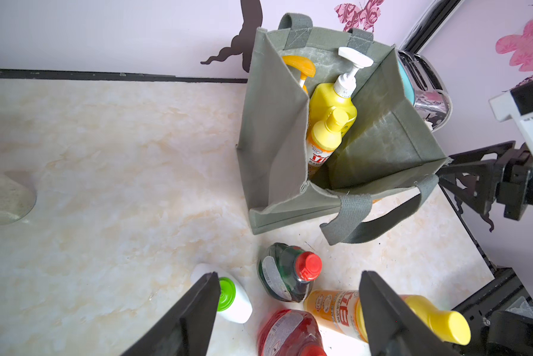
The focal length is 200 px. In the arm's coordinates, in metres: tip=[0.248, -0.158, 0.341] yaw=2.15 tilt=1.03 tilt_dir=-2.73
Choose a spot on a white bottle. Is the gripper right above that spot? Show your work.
White bottle: at (235, 306)
Going straight down, the gripper lands at: (247, 294)
Offset right in the picture ≈ -0.014 m
Offset up in the picture ≈ -0.011 m
Picture right, in the arm's axes = (cos(yaw), sin(yaw)) = (cos(2.15), sin(2.15)) = (-0.547, 0.837)
Picture up, in the arm's axes = (-sin(yaw), cos(yaw)) = (-0.837, -0.547)
Move = offset right · picture right + offset up · picture up = -0.014 · (-0.547, 0.837) + (-0.011) · (-0.837, -0.547) = (0.017, -0.006) m
Target = tip + move = (0.248, -0.158) + (0.017, -0.006) = (0.265, -0.164) m
Length of the move = √(0.017² + (-0.006)²) = 0.018 m
Lined up (within 0.02 m)? 0.018 < 0.02, so yes
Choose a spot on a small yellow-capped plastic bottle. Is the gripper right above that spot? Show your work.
Small yellow-capped plastic bottle: at (324, 136)
Going straight down, the gripper lands at: (247, 294)
Offset right in the picture ≈ 0.096 m
Offset up in the picture ≈ 0.206 m
Picture right, in the arm's axes = (cos(yaw), sin(yaw)) = (cos(2.15), sin(2.15)) = (-0.547, 0.837)
Picture up, in the arm's axes = (-sin(yaw), cos(yaw)) = (-0.837, -0.547)
Move = offset right · picture right + offset up · picture up = 0.096 · (-0.547, 0.837) + 0.206 · (-0.837, -0.547) = (-0.225, -0.032) m
Target = tip + move = (0.248, -0.158) + (-0.225, -0.032) = (0.023, -0.190) m
Length of the move = √((-0.225)² + (-0.032)²) = 0.227 m
Lined up (within 0.02 m)? 0.227 ≥ 0.02, so no
